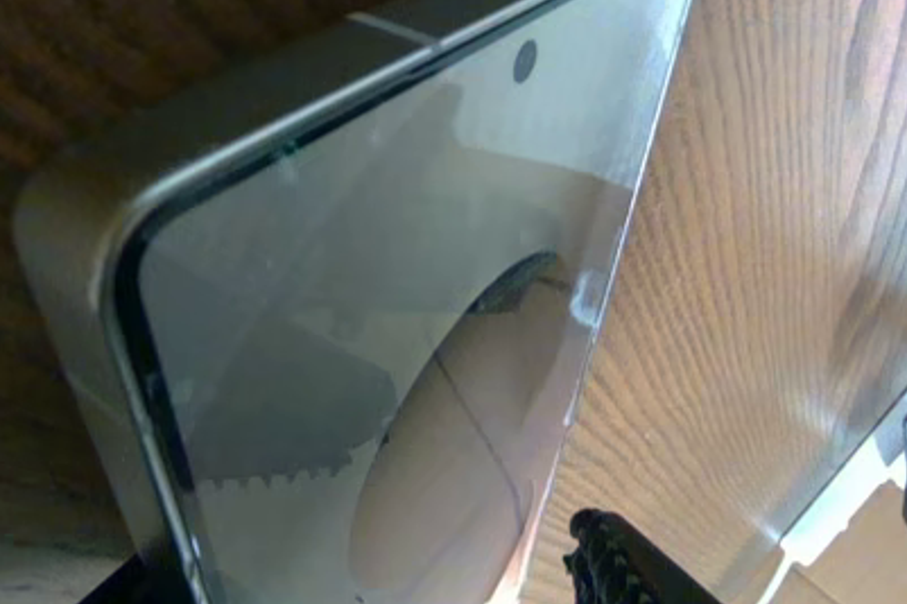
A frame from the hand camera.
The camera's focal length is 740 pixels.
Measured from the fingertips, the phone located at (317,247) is 5.0 centimetres away.
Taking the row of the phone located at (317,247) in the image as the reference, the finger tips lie below it.
